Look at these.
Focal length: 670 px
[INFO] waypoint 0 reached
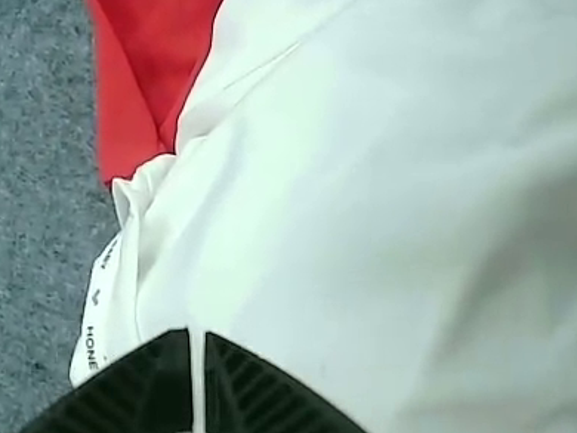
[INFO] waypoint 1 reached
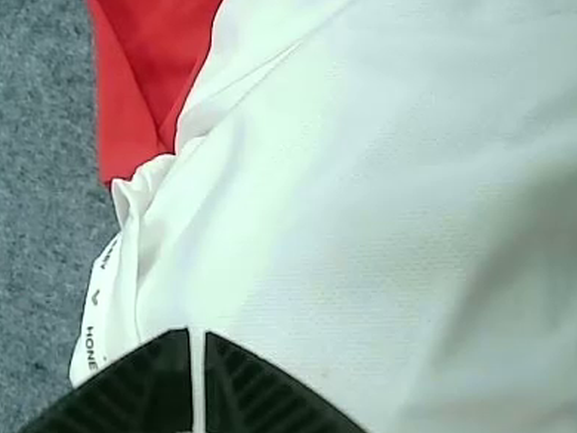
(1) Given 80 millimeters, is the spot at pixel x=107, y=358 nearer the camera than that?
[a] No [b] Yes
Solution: a
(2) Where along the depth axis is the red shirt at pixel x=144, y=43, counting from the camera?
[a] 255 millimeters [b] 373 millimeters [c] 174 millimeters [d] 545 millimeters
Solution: a
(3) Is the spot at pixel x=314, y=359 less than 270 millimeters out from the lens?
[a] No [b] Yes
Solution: b
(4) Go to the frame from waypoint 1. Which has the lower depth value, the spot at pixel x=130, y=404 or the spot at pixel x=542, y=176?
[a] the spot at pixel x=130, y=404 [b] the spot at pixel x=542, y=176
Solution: a
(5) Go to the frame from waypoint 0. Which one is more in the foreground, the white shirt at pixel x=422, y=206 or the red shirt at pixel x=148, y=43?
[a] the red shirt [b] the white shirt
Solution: b
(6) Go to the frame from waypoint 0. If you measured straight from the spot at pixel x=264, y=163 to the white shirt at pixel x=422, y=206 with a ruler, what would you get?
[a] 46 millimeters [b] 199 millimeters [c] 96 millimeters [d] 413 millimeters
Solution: a
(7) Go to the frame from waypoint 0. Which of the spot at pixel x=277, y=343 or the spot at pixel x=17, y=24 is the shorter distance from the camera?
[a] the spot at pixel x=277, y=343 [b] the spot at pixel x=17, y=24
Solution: a
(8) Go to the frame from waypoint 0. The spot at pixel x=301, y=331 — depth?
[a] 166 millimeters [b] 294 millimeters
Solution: a
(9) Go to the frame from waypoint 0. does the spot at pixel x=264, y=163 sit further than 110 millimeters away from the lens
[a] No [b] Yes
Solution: b
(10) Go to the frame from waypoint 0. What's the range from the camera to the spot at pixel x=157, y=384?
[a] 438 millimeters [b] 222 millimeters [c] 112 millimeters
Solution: c
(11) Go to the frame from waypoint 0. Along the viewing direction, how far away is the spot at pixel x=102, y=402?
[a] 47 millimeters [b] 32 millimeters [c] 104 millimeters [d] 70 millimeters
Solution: c
